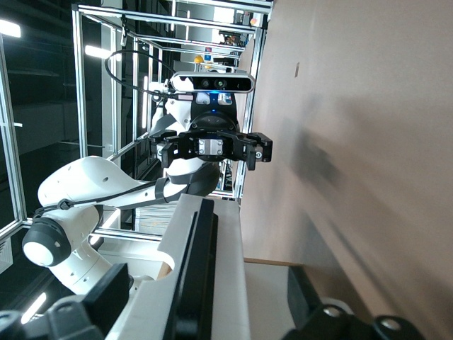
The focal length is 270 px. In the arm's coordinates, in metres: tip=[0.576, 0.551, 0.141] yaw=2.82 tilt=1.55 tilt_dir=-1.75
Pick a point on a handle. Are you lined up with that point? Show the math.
Handle: at (198, 283)
Where the gripper would land, going straight down: (439, 292)
Gap right in the image ~ -0.019 m
Gap up in the image ~ 0.013 m
Image right, in the arm's axes = (cos(yaw), sin(yaw)) = (cos(2.82), sin(2.82)) = (-0.949, 0.316)
Image up, in the arm's axes = (-sin(yaw), cos(yaw)) = (-0.316, -0.949)
Move = gap right * image right + gap up * image up = -0.019 * (-0.949, 0.316) + 0.013 * (-0.316, -0.949) = (0.014, -0.018) m
Target = tip + move = (0.576, 0.551) + (0.014, -0.018) = (0.590, 0.533) m
Length of the move = sqrt(0.014**2 + (-0.018)**2) = 0.023 m
Lined up (within 0.02 m)? 0.023 >= 0.02, so no
